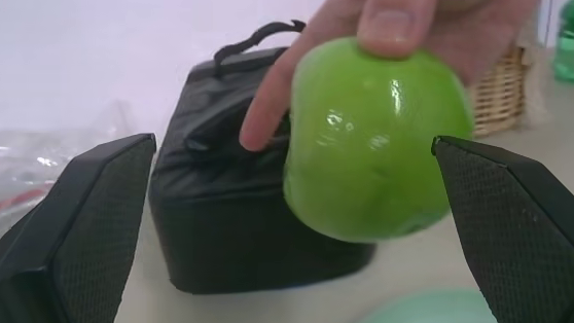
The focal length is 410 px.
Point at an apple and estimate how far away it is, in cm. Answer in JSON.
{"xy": [364, 183], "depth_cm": 11.7}
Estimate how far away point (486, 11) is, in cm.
17.3
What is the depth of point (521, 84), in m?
0.496
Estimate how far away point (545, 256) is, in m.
0.065
